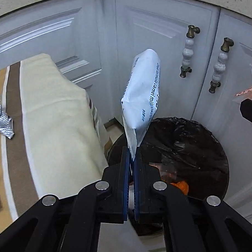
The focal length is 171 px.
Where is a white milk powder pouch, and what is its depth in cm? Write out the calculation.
Pixel: (142, 94)
Edge pixels: (122, 98), (157, 109)
Size in the image = √((157 − 122)² + (109 − 98)²) = 37 px
Real size ≈ 2.8 cm
Depth = focal length × real size / size in the image = 171 × 2.8 / 37 = 12.9 cm
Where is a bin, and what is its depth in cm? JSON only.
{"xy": [189, 136], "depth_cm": 43.3}
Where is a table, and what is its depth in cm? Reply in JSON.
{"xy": [43, 109], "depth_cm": 21.4}
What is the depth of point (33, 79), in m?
0.271
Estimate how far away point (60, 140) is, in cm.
17.7
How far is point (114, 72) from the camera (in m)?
0.671
